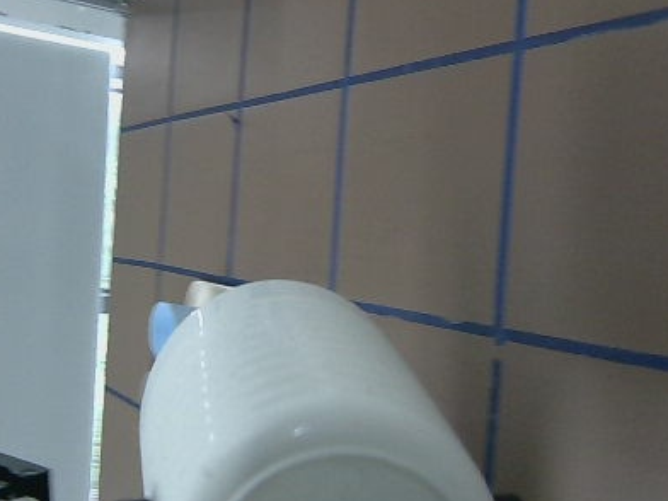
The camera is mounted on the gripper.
Q: The spot at (641, 94) or the spot at (443, 333), farther from camera?
A. the spot at (443, 333)
B. the spot at (641, 94)
A: A
Q: Does the spot at (440, 377) or the spot at (191, 200) sit farther from the camera?
A. the spot at (440, 377)
B. the spot at (191, 200)
A: B
Q: What depth does the camera see the spot at (493, 469) at?
A. 673 millimetres
B. 347 millimetres
A: A
Q: What's the depth to the spot at (447, 282)?
A. 2144 millimetres
B. 729 millimetres
C. 1250 millimetres
D. 425 millimetres
A: B
Q: Estimate depth: the spot at (469, 374).
A. 370 millimetres
B. 701 millimetres
C. 103 millimetres
D. 195 millimetres
A: B
Q: Now find how far the spot at (469, 374) is from the spot at (447, 282).
A. 357 millimetres
B. 85 millimetres
C. 221 millimetres
D. 137 millimetres
A: B
